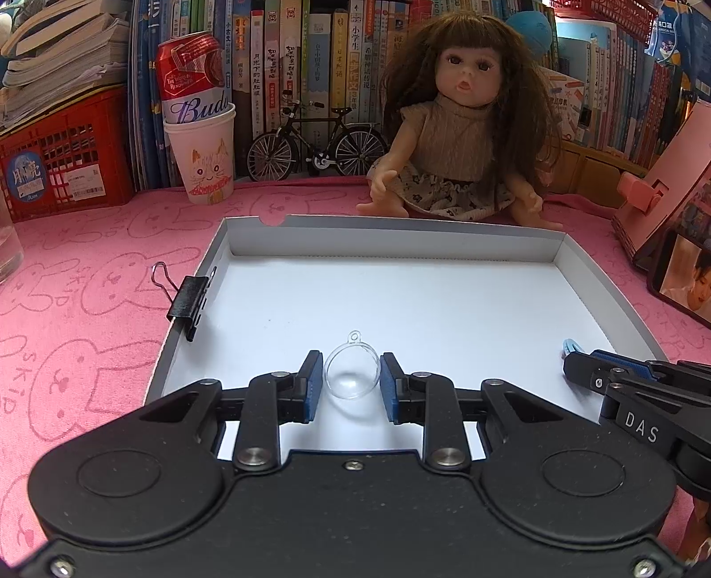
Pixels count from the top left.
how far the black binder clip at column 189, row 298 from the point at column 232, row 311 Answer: Straight line: 4.2 cm.
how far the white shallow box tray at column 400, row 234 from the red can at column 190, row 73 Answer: Straight line: 23.8 cm.
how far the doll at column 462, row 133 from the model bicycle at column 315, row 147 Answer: Straight line: 17.4 cm.
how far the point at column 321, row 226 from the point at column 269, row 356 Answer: Straight line: 10.9 cm.
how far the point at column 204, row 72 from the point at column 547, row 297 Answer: Straight line: 35.8 cm.
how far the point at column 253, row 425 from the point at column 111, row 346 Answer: Straight line: 16.7 cm.
